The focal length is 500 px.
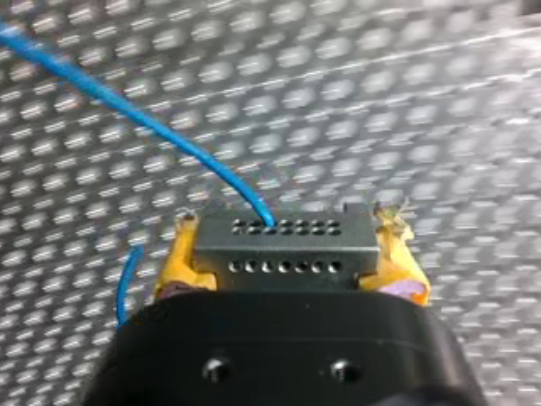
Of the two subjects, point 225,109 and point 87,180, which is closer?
point 225,109

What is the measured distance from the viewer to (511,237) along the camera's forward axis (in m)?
0.269

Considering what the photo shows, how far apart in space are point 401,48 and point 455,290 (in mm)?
136

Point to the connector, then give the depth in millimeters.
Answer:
[283,242], 120 millimeters

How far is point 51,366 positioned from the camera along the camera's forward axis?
0.331 m

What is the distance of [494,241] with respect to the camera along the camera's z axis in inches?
10.65

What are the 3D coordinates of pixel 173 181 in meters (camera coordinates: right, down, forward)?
(-0.054, -0.012, 0.282)

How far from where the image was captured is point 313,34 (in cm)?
24.9

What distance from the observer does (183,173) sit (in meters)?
0.280

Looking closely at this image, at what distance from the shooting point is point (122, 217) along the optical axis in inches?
11.50

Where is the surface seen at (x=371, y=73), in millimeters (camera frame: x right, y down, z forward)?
(50, -64, 252)

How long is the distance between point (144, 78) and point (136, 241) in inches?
3.63

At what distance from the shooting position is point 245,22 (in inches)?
9.90

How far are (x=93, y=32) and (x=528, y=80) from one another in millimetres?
217

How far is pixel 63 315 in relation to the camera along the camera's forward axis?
317 millimetres

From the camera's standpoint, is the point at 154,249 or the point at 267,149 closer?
the point at 267,149

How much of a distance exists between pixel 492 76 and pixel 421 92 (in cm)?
3.4
